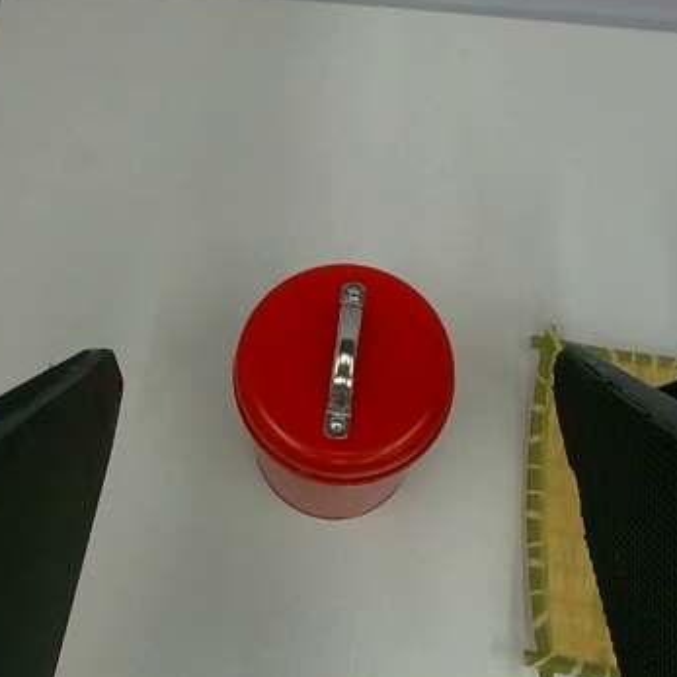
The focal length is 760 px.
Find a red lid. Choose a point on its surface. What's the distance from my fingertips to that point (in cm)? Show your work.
Where the fingertips would meet: pixel (331, 366), depth ≈ 14.9 cm
Red lid: pixel (404, 359), depth ≈ 36.7 cm
Ahead = object depth − fingertip depth = 36.7 − 14.9 = 21.8 cm
Right of the fingertips ≈ 3.7 cm
Down from the fingertips ≈ 2.5 cm
Total distance = √(ahead² + right² + down²) = √(21.8² + 3.7² + 2.5²) = 22.3 cm
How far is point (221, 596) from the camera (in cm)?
46.9
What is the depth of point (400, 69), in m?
0.65
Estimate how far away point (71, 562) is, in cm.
12.4
